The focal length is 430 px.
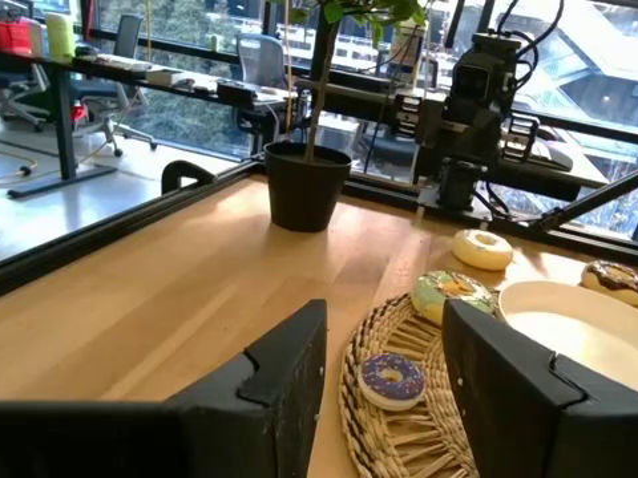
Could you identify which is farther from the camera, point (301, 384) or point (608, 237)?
point (608, 237)

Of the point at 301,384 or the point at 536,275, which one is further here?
the point at 536,275

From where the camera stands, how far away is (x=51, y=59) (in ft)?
7.62

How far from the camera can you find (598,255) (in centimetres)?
66.6

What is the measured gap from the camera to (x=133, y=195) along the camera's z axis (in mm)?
2960

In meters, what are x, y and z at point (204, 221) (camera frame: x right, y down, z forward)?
(-0.147, -0.023, 0.569)

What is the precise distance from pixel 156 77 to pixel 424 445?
2149 mm

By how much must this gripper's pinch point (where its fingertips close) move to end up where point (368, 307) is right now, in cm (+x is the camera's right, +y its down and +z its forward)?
(3.3, 5.0, 32.7)

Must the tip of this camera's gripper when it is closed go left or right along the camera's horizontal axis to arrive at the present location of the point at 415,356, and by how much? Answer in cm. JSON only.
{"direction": "right", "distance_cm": 6.5}

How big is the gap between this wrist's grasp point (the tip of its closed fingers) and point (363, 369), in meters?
0.23

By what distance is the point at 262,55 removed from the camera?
9.673ft

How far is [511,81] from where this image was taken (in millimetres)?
555

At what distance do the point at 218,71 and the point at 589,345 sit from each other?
11.363ft

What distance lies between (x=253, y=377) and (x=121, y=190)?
3.23 metres

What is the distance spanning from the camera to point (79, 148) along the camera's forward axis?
139.94 inches

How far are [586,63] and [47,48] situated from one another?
3434 mm

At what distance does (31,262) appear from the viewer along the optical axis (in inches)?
15.65

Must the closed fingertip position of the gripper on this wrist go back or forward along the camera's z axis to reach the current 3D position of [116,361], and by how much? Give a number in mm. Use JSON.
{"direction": "forward", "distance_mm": 211}

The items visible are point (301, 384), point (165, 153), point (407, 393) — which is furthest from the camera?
point (165, 153)

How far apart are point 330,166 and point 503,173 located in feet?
1.94

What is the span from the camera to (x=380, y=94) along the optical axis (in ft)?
3.33

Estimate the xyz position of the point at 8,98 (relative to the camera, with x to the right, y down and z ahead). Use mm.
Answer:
(-2507, -1136, 3655)

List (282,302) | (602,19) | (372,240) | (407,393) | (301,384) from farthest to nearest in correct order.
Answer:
(602,19)
(372,240)
(282,302)
(407,393)
(301,384)

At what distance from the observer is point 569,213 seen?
2.199ft

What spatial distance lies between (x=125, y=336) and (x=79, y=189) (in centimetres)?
295.9

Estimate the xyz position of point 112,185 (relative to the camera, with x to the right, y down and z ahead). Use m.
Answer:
(-1.421, -0.371, 3.072)
